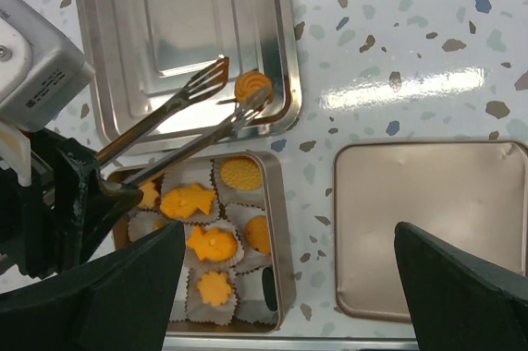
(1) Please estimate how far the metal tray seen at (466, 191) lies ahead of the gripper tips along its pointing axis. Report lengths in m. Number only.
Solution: 0.14
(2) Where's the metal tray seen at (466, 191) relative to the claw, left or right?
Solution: right
